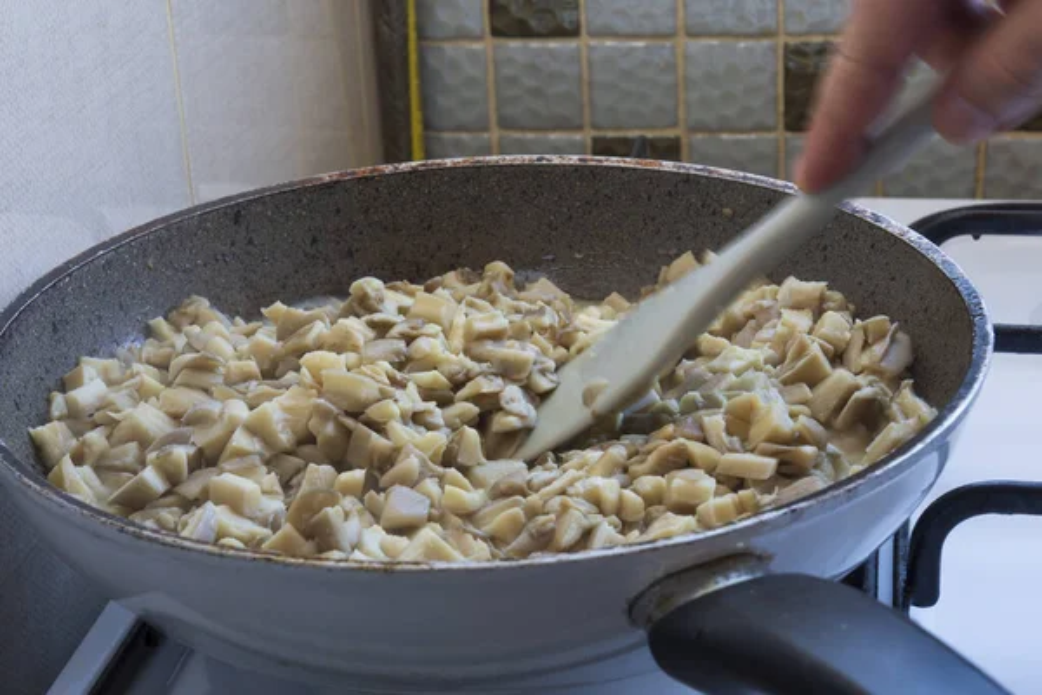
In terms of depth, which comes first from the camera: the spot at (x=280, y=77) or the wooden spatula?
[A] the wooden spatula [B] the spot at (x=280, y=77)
A

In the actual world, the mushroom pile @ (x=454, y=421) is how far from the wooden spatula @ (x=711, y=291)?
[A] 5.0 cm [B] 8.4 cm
B

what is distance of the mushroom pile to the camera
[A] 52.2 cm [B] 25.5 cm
A

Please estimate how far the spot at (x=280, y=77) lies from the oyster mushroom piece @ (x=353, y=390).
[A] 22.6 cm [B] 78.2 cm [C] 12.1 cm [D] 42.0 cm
A

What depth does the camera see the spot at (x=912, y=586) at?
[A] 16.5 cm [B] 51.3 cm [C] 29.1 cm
B

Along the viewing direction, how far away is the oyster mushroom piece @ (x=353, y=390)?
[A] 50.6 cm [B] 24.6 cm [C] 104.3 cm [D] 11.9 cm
A

